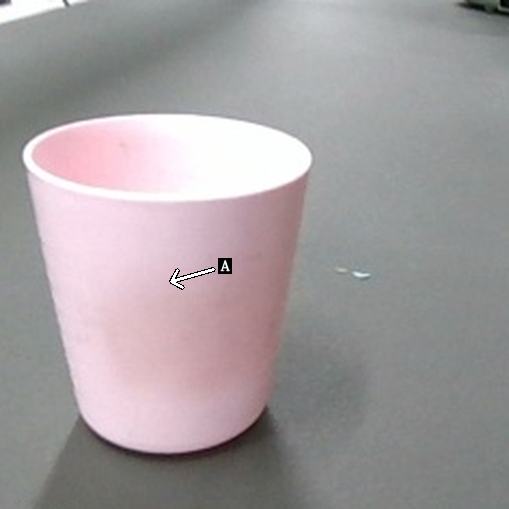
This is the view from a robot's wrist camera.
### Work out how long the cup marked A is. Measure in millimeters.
103 millimetres.

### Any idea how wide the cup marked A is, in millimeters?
Close to 64 millimetres.

